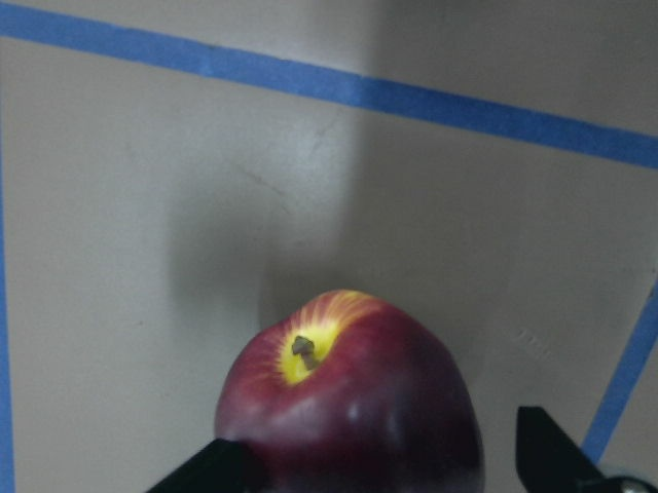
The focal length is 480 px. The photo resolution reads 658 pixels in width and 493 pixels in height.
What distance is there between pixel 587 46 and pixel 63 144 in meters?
0.170

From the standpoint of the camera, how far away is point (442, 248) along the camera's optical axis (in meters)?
0.166

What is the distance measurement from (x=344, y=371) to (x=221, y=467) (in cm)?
4.1

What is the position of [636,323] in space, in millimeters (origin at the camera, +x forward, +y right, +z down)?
(174, 111, 27)

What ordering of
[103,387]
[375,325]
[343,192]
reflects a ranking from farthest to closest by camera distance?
1. [103,387]
2. [343,192]
3. [375,325]

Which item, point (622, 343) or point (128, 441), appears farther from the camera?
point (128, 441)

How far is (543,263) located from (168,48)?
0.143 m

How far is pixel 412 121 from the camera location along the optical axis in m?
0.153

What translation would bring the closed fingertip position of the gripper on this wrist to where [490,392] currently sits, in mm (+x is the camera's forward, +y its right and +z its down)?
(25, 49, -1)

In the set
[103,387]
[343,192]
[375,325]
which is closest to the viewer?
[375,325]

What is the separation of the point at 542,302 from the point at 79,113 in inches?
6.73

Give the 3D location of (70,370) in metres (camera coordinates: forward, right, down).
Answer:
(0.187, -0.103, 0.048)

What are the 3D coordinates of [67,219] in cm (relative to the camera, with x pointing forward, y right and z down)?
(16.7, -9.3, -1.0)

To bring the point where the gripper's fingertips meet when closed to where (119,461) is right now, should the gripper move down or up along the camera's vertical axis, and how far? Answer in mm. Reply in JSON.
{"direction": "down", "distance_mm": 33}

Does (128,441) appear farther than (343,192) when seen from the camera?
Yes

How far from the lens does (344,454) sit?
0.390 feet

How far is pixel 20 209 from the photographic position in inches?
6.54

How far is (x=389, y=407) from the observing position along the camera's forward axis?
0.400 ft

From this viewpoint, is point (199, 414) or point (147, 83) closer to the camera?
point (147, 83)

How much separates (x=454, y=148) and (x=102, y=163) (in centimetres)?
11.7

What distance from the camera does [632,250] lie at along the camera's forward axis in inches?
6.48

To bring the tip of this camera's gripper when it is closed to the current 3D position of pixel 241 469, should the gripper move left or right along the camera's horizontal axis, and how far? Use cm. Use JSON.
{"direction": "left", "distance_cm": 3.7}

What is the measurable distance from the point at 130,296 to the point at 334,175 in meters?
0.088

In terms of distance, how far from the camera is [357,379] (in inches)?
4.90

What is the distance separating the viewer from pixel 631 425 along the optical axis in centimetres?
18.8

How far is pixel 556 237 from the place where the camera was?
16.4cm

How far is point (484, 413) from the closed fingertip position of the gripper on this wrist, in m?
0.056
